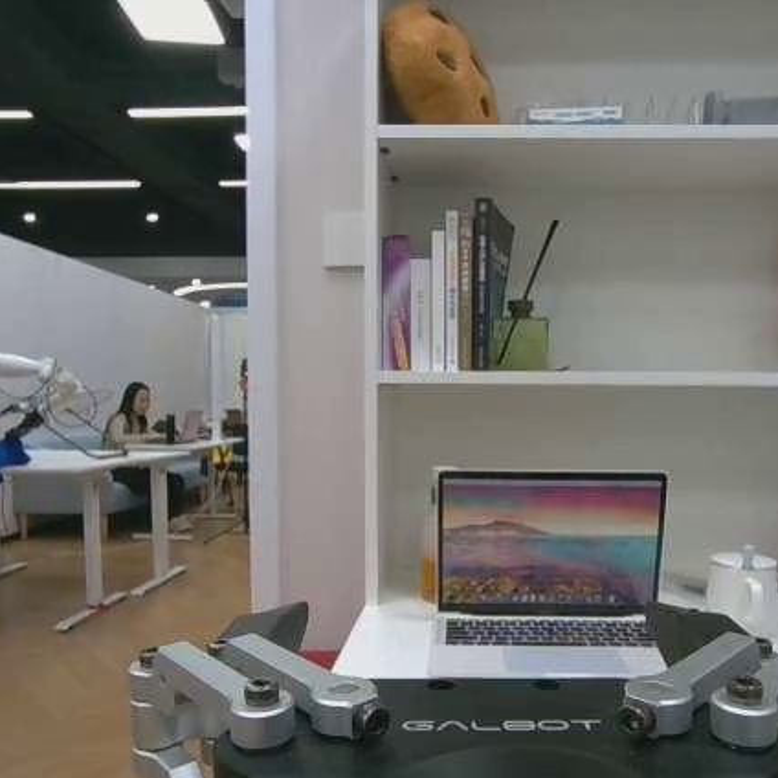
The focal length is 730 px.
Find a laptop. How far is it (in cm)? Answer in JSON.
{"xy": [545, 555], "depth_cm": 96.6}
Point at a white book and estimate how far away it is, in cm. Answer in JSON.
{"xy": [421, 266], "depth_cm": 108.3}
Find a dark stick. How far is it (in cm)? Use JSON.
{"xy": [555, 224], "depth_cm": 114.7}
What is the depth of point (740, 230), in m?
1.233
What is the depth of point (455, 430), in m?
1.282
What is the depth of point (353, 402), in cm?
129.6
